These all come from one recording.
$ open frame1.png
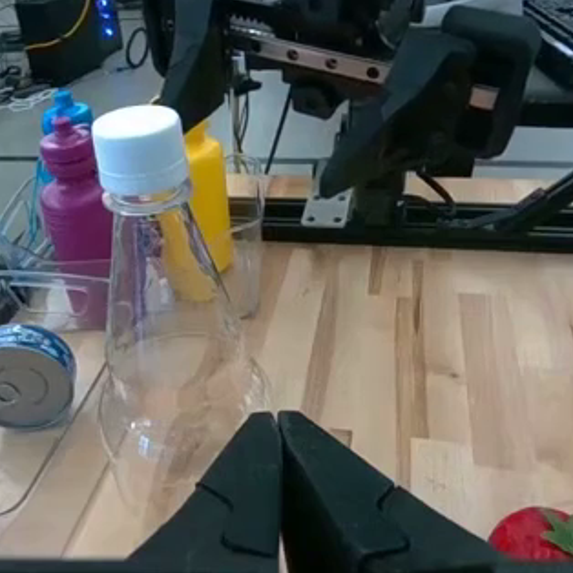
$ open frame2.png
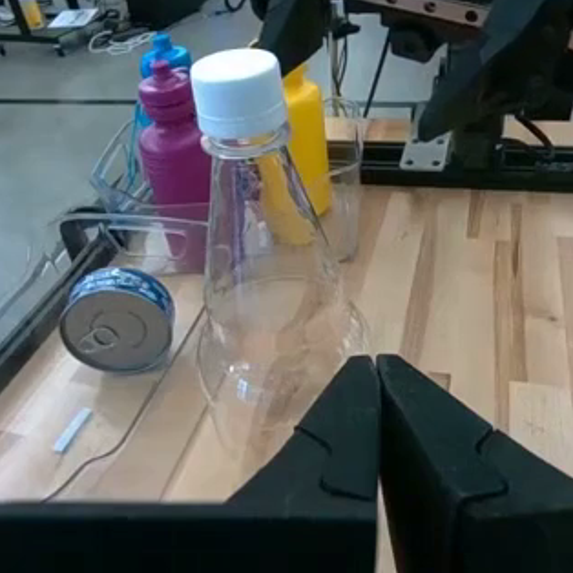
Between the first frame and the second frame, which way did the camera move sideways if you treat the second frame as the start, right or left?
Right.
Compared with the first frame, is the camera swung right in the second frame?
No.
